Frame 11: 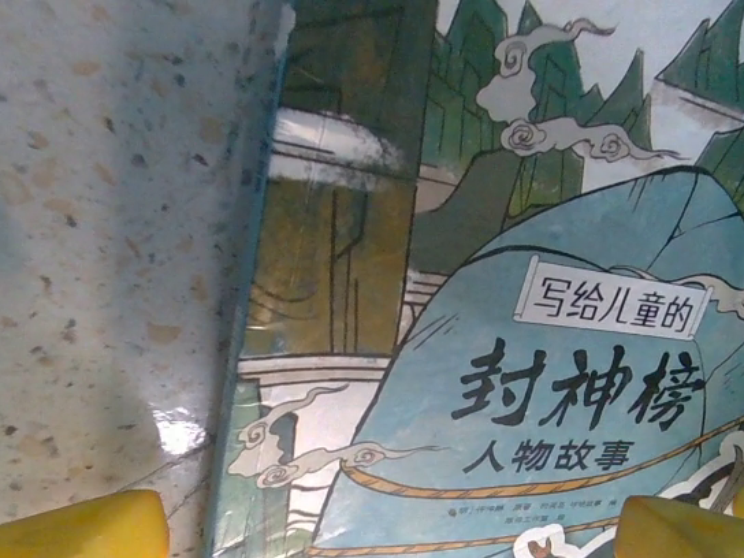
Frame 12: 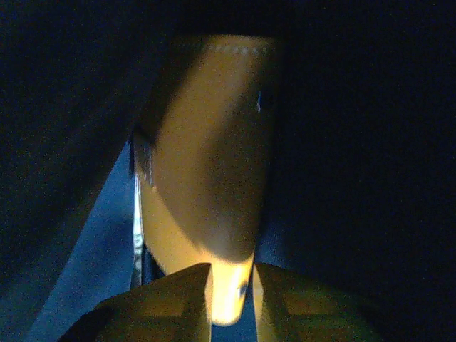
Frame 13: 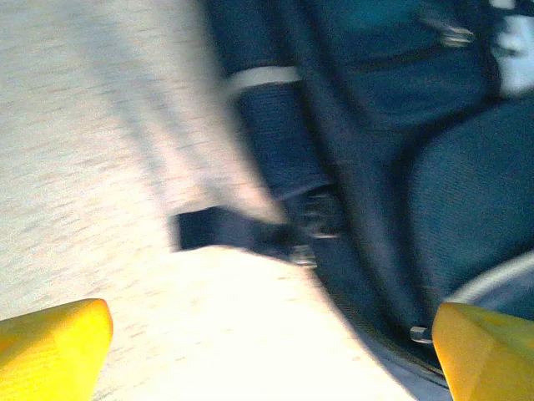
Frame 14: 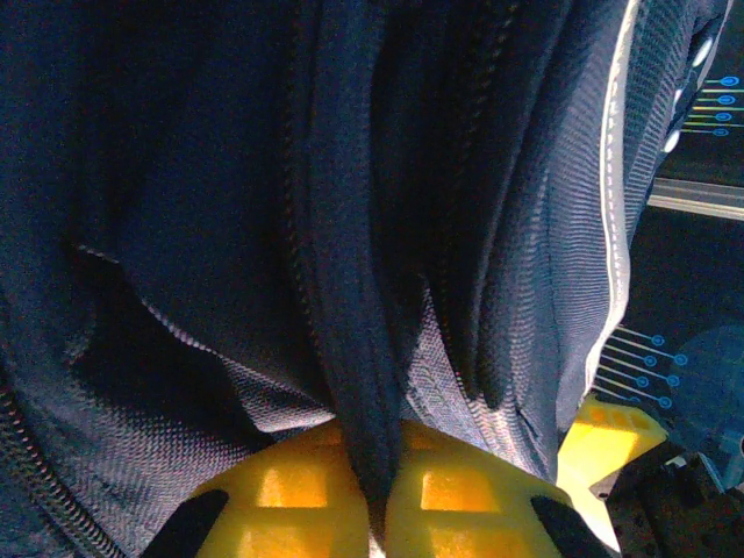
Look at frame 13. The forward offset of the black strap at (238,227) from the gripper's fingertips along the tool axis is 0.11 m.
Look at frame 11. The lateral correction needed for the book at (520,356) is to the right.
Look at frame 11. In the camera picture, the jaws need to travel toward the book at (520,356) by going up.
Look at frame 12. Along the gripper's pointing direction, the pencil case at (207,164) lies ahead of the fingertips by 0.03 m.
